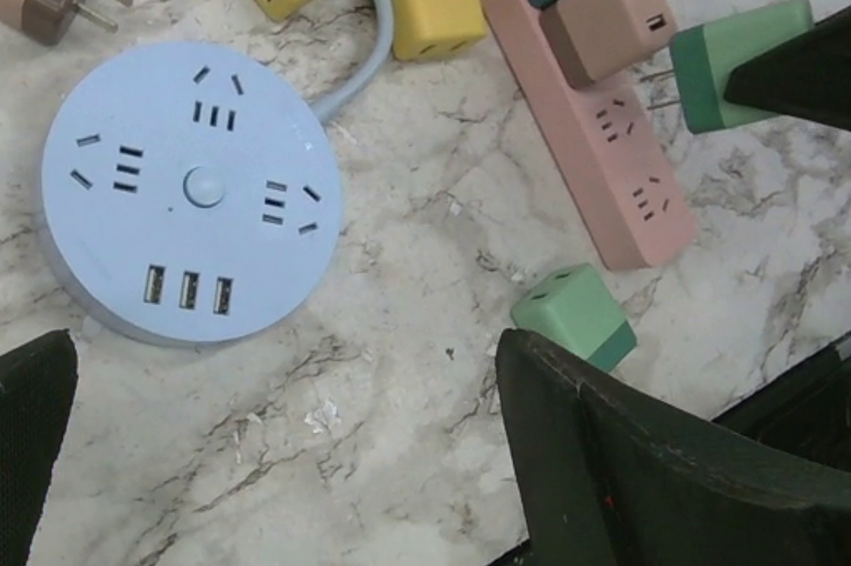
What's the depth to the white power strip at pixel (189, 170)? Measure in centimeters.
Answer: 25.1 centimeters
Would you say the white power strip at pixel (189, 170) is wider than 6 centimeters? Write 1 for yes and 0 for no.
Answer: 1
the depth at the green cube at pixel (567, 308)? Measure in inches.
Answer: 12.6 inches
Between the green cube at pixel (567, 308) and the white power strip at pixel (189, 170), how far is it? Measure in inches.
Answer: 7.0 inches
